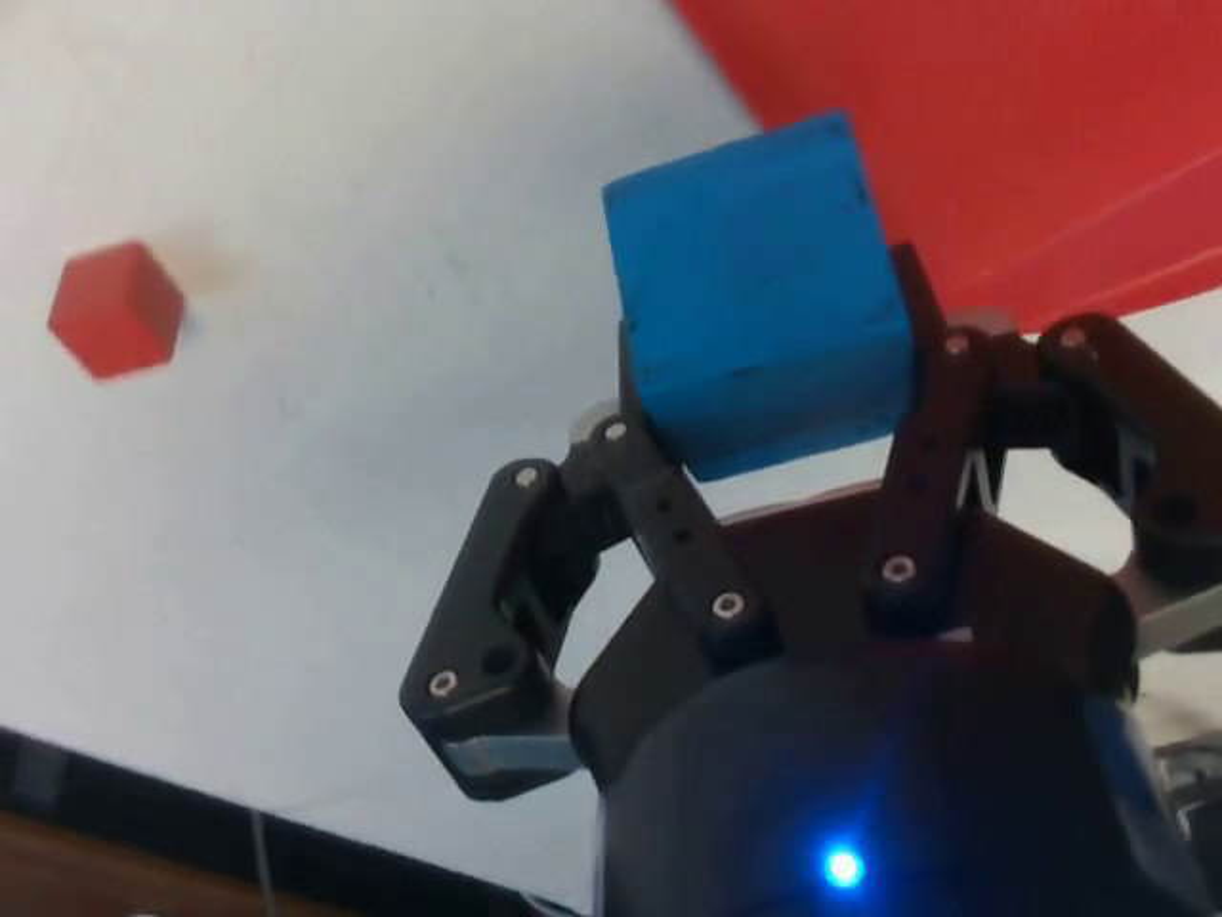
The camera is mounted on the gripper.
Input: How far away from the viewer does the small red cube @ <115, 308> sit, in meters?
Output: approximately 0.365 meters
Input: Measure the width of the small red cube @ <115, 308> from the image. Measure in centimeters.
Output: approximately 4.3 centimeters
